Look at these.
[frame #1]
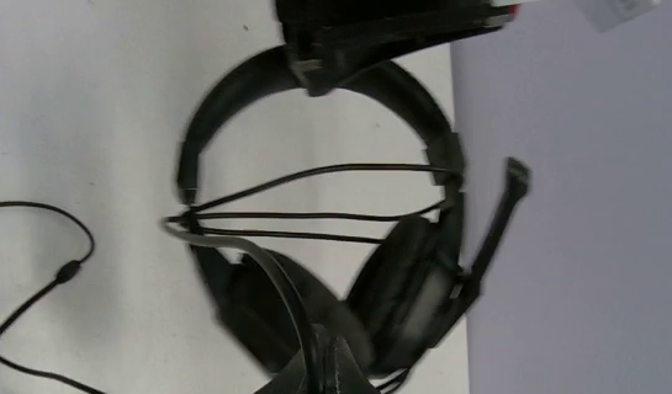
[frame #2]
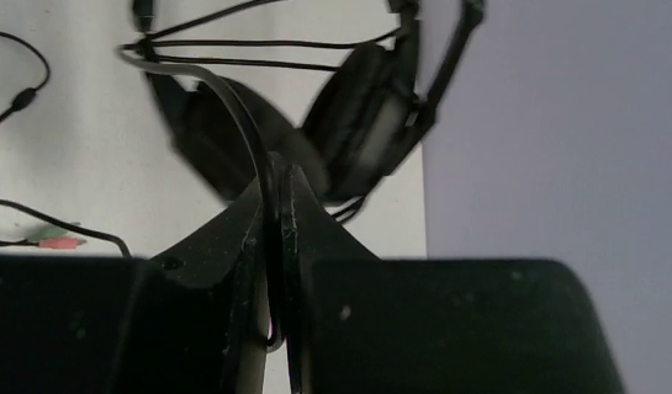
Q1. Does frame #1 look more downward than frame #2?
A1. no

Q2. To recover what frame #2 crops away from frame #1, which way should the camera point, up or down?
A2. up

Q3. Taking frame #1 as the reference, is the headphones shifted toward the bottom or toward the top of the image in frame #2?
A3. toward the top

